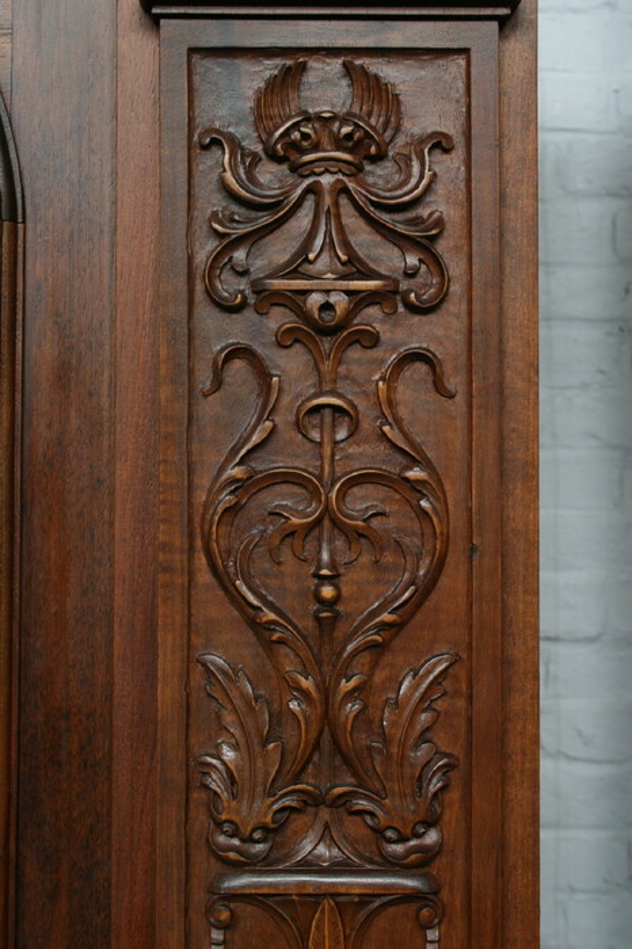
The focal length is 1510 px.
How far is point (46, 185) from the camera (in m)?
0.690
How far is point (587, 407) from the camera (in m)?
0.790
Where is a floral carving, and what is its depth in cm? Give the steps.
Position in the image: (326, 506)
Endpoints: (299, 58), (326, 940)
Span in the image = sqrt((326 - 299)^2 + (940 - 58)^2) = 882 px
Physical span: about 38.5 cm
Distance from the camera = focal length * physical span / span in the image = 1510 * 38.5 / 882 = 65.9 cm
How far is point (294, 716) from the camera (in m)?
0.659
